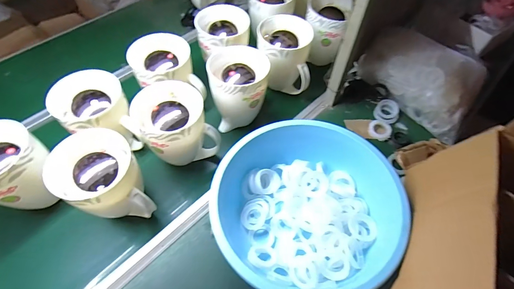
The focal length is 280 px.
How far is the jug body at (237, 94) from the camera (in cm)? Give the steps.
Opposite edges: (238, 45), (237, 127)
True size ≈ 22.6 cm
Size in the image = √((238 - 237)² + (127 - 45)²) = 82 px
Depth = focal length · true size / size in the image = 280 · 22.6 / 82 = 77.2 cm
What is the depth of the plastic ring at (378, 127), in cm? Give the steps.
Opposite edges: (367, 130), (392, 130)
True size ≈ 7.1 cm
Size in the image = 392 - 367 = 25 px
Depth = focal length · true size / size in the image = 280 · 7.1 / 25 = 79.5 cm
